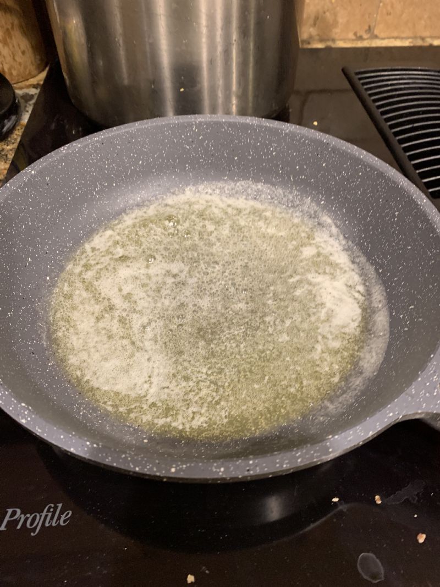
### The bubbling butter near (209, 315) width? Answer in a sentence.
Width-wise, the bubbling butter near (209, 315) comes in at 18.5cm.

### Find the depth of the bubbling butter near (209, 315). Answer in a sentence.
The distance between the lens and the bubbling butter near (209, 315) is 40.9cm.

